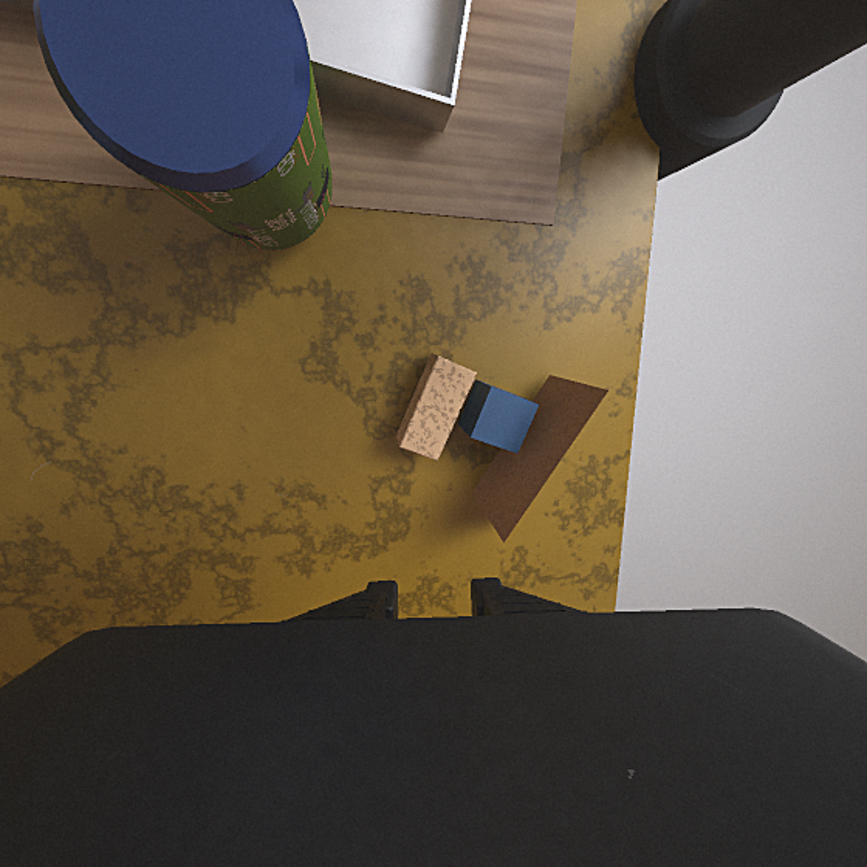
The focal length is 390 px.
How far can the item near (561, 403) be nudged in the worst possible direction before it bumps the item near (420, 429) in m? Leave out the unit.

0.045

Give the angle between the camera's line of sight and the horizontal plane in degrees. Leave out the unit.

72

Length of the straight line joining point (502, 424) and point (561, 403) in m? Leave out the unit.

0.040

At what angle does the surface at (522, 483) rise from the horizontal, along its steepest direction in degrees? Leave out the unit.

90

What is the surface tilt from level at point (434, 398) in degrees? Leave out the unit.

0

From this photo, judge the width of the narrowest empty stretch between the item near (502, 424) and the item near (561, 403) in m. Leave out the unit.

0.005

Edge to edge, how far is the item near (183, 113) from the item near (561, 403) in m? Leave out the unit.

0.174

